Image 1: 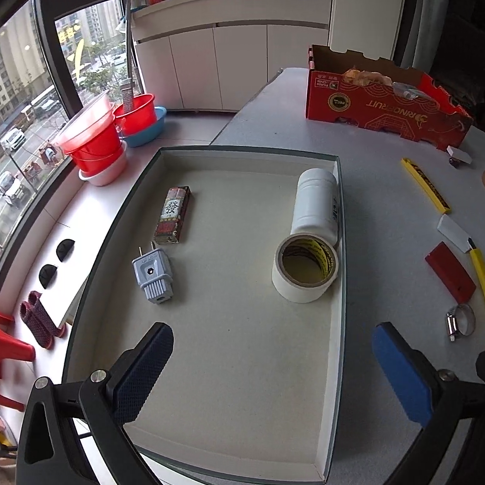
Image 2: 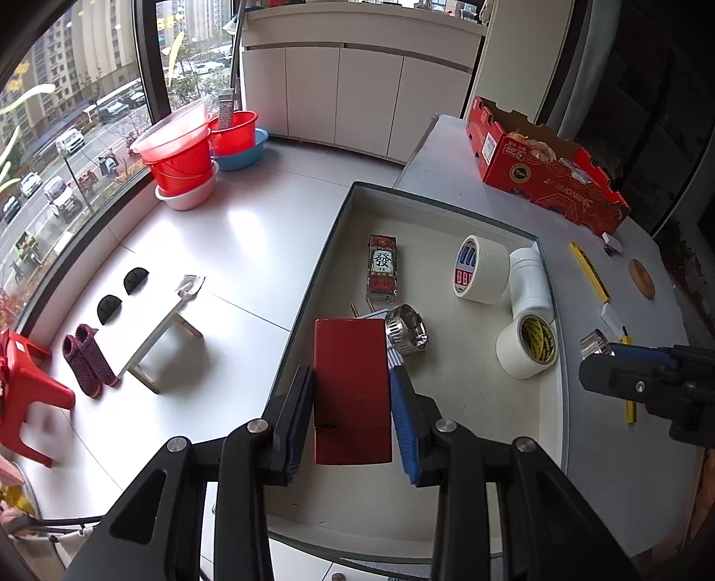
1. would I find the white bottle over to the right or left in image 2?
right
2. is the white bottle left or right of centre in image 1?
right
